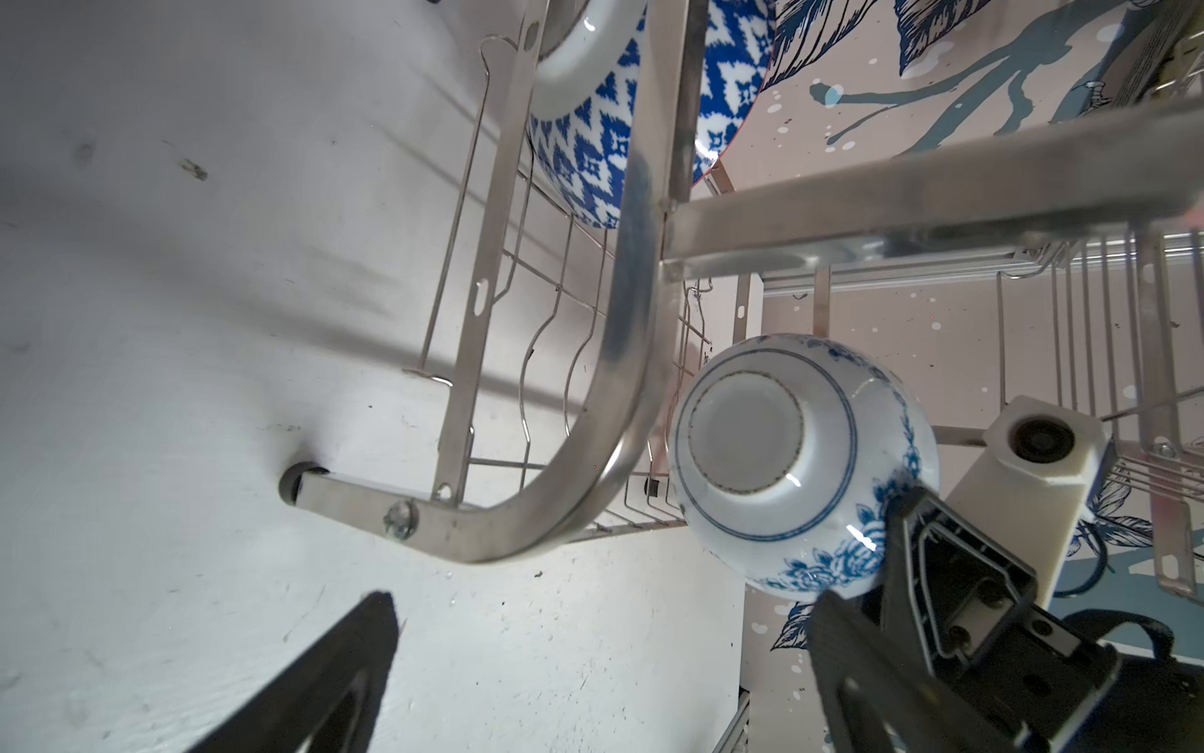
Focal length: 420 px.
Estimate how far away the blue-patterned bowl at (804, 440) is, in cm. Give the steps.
Actual span ≈ 9.4 cm
Edges: (731, 566), (866, 357)
Span in pixels = √((866 - 731)² + (566 - 357)²) = 249 px
Distance from the camera = focal length · actual span / span in pixels = 420 · 9.4 / 249 = 15.9 cm
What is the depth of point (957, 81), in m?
0.43
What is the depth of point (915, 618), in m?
0.15
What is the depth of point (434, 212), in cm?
21.0
